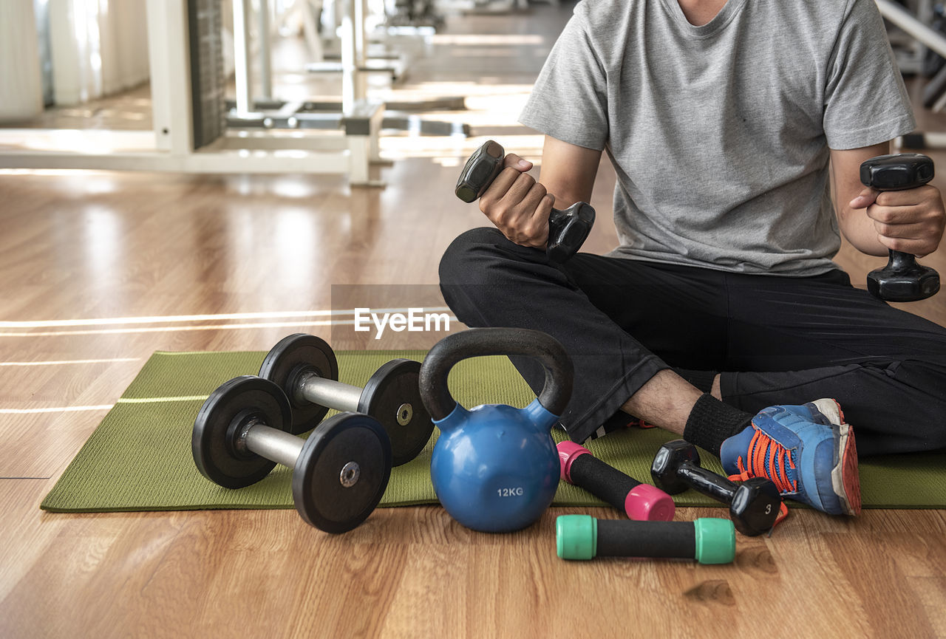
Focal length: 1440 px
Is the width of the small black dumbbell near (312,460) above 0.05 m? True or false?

true

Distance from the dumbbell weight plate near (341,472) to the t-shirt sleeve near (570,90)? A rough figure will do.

distance from the t-shirt sleeve near (570,90) to the dumbbell weight plate near (341,472) is roughly 0.7 m

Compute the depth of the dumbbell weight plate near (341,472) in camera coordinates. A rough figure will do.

The z-distance from the camera to the dumbbell weight plate near (341,472) is 1.8 m.

